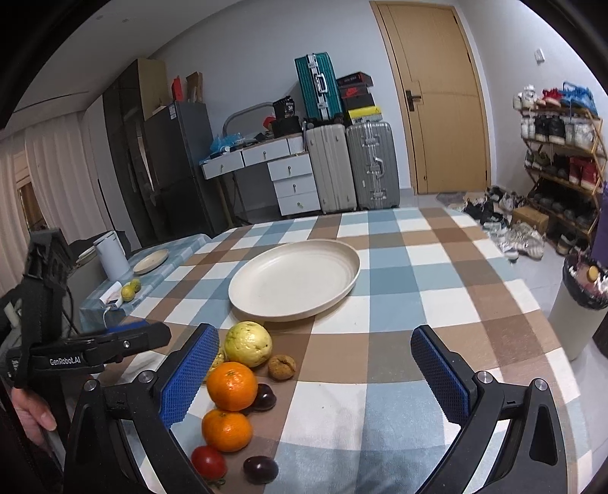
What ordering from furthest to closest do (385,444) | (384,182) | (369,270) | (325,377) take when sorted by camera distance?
(384,182) > (369,270) > (325,377) > (385,444)

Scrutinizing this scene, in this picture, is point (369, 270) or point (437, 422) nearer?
point (437, 422)

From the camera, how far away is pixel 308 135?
164.4 cm

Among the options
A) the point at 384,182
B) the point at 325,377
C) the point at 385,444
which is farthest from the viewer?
the point at 384,182

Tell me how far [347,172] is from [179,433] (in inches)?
73.93

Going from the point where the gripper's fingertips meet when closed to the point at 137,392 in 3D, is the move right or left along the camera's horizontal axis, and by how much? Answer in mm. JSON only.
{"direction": "left", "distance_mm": 60}

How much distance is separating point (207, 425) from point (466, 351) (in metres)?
0.248

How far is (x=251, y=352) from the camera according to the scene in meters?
0.211

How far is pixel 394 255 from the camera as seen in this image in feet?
1.247

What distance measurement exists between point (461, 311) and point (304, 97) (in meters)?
1.973

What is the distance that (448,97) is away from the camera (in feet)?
5.383

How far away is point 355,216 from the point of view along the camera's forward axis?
22.78 inches

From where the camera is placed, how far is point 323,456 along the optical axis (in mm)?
136

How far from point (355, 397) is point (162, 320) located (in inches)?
13.62

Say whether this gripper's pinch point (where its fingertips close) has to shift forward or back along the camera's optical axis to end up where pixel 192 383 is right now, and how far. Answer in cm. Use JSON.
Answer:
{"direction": "back", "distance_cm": 5.4}

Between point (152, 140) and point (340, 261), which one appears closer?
point (340, 261)

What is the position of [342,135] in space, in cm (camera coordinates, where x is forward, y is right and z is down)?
(160.3, 21.5, -98.9)

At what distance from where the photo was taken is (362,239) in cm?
45.4

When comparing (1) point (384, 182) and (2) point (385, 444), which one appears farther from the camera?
(1) point (384, 182)

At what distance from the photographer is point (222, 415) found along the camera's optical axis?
14.9cm

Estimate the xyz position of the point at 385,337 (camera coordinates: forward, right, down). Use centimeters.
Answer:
(23.5, 7.7, 8.0)

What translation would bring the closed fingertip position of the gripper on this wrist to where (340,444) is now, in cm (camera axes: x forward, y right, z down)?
(1.4, 1.9, 10.8)

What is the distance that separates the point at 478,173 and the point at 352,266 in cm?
260.1

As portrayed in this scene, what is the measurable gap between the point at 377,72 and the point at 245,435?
2.604 meters

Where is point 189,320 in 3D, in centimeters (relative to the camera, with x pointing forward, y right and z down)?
(32.8, -20.0, 9.3)

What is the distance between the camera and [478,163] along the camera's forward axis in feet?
6.315

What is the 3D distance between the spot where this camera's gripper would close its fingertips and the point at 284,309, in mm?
187
